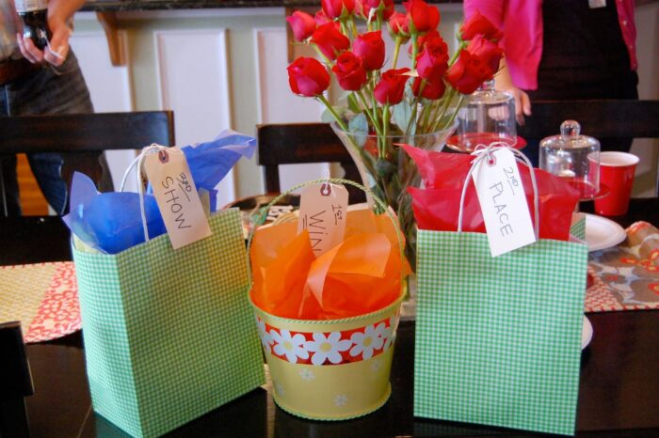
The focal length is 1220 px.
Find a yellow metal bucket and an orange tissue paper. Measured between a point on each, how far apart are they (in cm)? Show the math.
Yellow metal bucket: at (330, 363), depth ~ 138.2 cm
Orange tissue paper: at (327, 273), depth ~ 137.3 cm
Gap across the image ~ 10.3 cm
Depth gap = 138.2 - 137.3 = 0.9 cm
Total distance = sqrt(gap across the image**2 + depth gap**2) = sqrt(10.3**2 + 0.9**2) = 10.3 cm
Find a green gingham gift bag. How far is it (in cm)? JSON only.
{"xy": [499, 332], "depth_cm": 136.0}
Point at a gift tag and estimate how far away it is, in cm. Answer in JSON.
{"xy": [503, 202], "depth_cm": 133.3}
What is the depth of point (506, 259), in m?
1.334
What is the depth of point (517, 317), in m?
1.351
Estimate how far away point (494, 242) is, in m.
1.331
